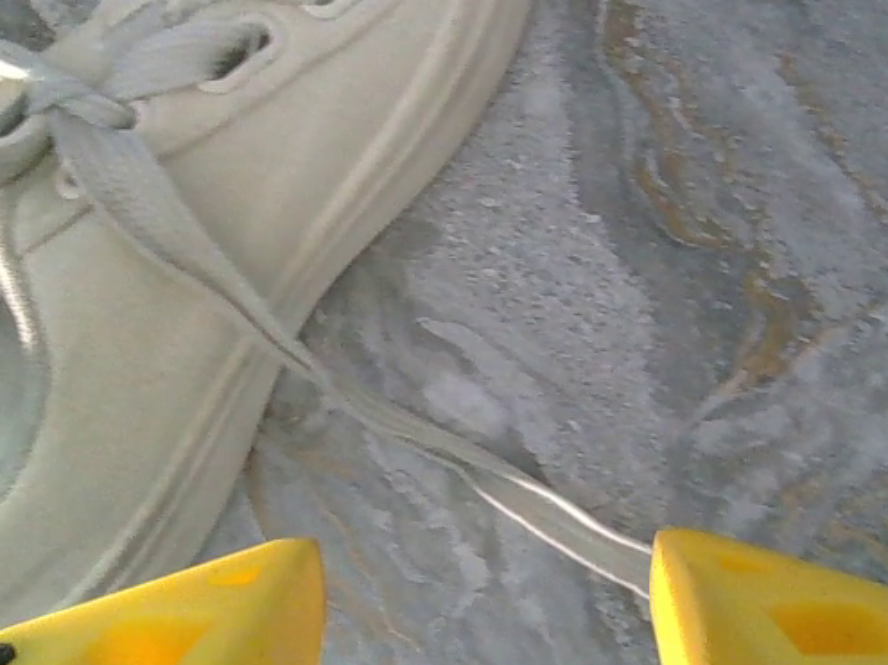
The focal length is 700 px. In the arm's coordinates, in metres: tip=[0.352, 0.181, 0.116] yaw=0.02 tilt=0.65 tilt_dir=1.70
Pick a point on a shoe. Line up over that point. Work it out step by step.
Shoe: pixel (304, 42)
Going straight down, the gripper lands at: (515, 506)
Gap right in the image ≈ -0.041 m
Gap up in the image ≈ 0.103 m
Image right, in the arm's axes = (cos(yaw), sin(yaw)) = (cos(0.02), sin(0.02)) = (1.000, 0.020)
Image up, in the arm's axes = (-sin(yaw), cos(yaw)) = (-0.020, 1.000)
Move = gap right × image right + gap up × image up = -0.041 × (1.000, 0.020) + 0.103 × (-0.020, 1.000) = (-0.043, 0.102) m
New position = tip + move = (0.352, 0.181) + (-0.043, 0.102) = (0.309, 0.283) m
Distance to move = √((-0.043)² + 0.102²) = 0.111 m
Lined up already (within 0.02 m)? 0.111 ≥ 0.02, so no
